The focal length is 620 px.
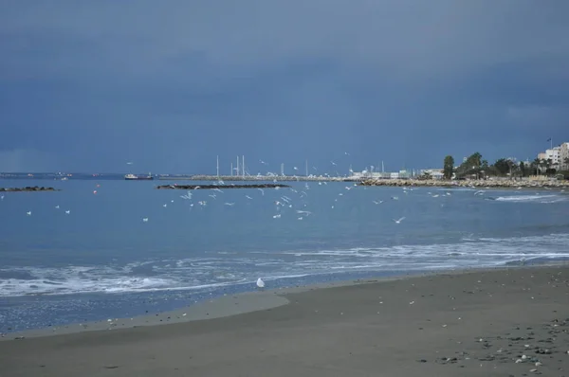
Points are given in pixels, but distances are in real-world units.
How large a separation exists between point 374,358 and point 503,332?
2238mm

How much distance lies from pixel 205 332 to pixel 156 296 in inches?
158

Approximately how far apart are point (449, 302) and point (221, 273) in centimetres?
752

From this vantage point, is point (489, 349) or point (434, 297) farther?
point (434, 297)

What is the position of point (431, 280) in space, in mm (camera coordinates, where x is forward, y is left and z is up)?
(13969, -3308, -2074)

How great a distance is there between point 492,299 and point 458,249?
1157cm

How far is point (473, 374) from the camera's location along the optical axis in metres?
6.32

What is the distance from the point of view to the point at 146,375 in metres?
6.81

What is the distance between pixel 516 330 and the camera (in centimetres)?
848

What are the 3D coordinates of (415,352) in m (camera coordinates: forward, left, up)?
(7.44, -1.57, -1.97)

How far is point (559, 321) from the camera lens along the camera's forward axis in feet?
29.2

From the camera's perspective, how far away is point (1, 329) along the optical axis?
9.71 m

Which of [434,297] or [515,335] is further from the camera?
[434,297]

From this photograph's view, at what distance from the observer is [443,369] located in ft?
21.6

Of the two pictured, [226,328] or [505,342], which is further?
[226,328]

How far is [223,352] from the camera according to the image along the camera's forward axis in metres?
7.86

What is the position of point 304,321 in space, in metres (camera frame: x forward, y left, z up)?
(9.88, -0.32, -2.11)

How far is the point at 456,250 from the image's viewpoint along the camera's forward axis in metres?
22.1

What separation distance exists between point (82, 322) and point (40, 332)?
93cm

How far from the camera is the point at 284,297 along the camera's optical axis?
12266 millimetres

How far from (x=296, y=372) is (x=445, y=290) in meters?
6.53

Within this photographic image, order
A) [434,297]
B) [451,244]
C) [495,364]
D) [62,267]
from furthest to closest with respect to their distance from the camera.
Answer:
1. [451,244]
2. [62,267]
3. [434,297]
4. [495,364]

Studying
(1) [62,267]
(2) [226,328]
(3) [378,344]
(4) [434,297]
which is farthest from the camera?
(1) [62,267]
